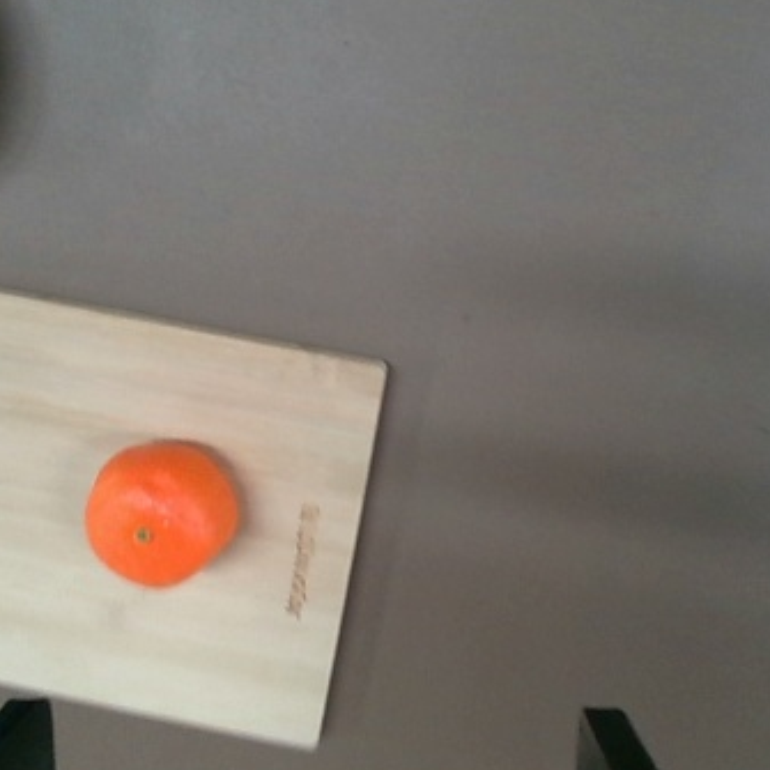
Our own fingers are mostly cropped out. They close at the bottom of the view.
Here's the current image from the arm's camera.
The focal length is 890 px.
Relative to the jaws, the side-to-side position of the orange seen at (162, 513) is 0.093 metres to the left.
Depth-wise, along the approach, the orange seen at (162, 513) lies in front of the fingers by 0.271 metres.
